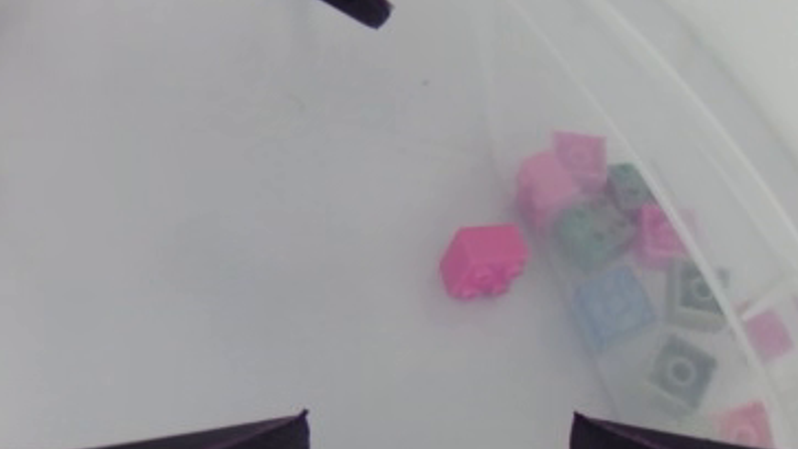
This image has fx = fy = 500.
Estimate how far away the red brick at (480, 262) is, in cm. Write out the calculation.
True size ≈ 4.1 cm
Edge pixels: (438, 267), (525, 258)
Apparent size = √((525 - 438)² + (267 - 258)²) = 87 px
Distance = focal length × true size / apparent size = 500 × 4.1 / 87 = 23.6 cm
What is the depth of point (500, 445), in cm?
21.2
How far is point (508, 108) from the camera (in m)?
0.327
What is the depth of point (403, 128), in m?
0.293
